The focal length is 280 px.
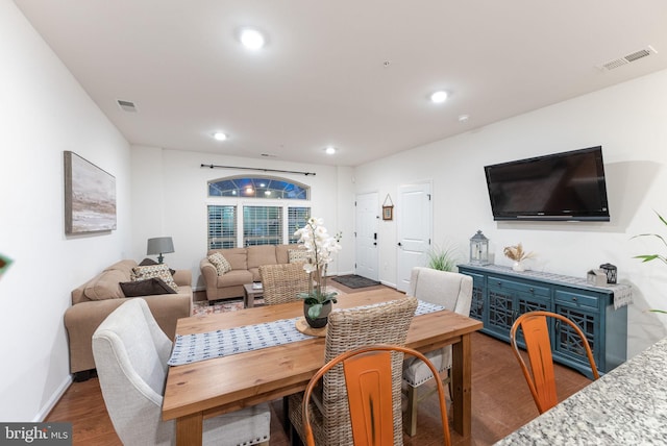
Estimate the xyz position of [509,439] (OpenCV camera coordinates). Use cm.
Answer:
(38, 46, 60)

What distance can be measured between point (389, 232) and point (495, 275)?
255cm

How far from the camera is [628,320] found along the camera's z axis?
2549 millimetres

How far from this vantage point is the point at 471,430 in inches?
72.4

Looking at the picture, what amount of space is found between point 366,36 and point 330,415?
2.29 m

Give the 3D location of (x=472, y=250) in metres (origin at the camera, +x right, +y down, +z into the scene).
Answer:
(1.93, 0.38, 3.85)

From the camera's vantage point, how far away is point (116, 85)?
2.65 metres

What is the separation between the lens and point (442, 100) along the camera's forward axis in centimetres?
295

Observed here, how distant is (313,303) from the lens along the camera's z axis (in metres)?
1.66

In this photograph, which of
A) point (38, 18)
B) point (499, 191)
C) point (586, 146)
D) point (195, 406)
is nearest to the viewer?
point (195, 406)

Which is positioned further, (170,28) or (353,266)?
(353,266)

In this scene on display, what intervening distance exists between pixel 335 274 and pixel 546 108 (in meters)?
4.89

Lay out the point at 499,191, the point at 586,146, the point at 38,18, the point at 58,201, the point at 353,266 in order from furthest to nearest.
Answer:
the point at 353,266, the point at 499,191, the point at 586,146, the point at 58,201, the point at 38,18

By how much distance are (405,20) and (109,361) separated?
235 cm

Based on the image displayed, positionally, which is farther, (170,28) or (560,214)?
(560,214)

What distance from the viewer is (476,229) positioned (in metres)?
3.89

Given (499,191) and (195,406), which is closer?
(195,406)

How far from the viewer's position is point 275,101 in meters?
3.00

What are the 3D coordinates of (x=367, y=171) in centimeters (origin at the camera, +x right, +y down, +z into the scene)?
(76, -116, 626)

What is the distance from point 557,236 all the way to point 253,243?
5.02 m

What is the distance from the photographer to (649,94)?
8.00ft

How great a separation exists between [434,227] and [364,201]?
2.12 meters

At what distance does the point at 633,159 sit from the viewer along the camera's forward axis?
2.54 meters
